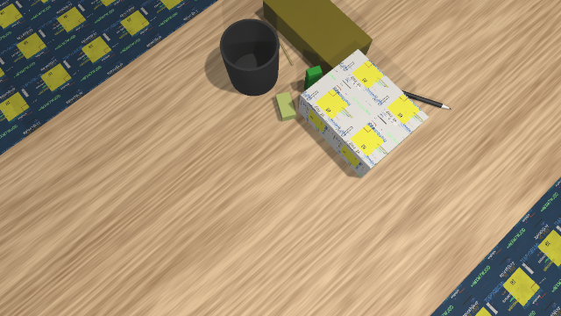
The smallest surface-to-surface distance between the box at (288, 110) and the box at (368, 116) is 9 mm.
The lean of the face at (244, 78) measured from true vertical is 1°.
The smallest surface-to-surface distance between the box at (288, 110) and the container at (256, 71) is 22 mm.
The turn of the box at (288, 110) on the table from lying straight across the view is 75°.
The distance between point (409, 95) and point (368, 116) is 146 mm.
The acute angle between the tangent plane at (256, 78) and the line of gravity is 1°.
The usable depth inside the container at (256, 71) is 104 mm.
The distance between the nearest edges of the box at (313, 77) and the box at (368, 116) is 8 mm.
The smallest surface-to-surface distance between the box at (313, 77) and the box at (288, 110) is 35 mm.
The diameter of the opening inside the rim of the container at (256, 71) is 99 mm.
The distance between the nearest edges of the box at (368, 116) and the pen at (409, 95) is 27 mm.
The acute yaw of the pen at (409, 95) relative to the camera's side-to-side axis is 20°.
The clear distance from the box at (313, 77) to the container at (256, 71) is 56 mm.
